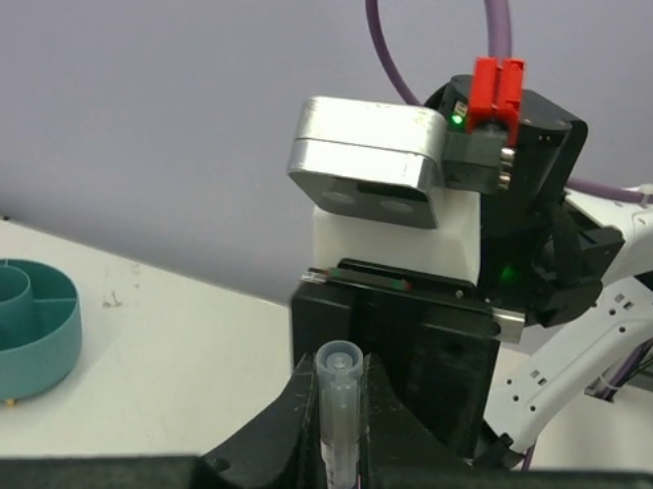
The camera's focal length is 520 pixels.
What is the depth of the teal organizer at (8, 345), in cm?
55.7
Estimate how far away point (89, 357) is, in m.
0.63
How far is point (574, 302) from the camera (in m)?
0.29
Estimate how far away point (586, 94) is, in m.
0.60
